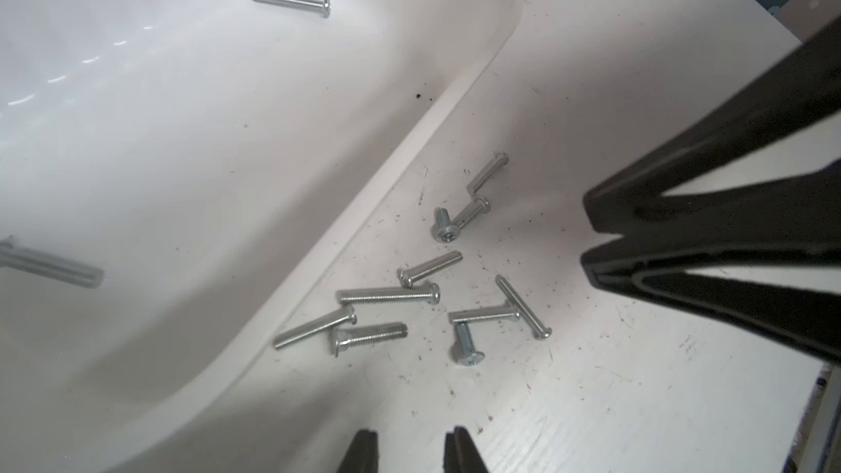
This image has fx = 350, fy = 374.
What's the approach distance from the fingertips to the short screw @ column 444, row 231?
The gripper's remaining advance to be level with the short screw @ column 444, row 231 is 3.6 inches.
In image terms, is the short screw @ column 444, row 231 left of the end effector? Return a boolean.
false
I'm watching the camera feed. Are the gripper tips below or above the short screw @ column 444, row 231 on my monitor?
In the photo, the gripper tips are below the short screw @ column 444, row 231.
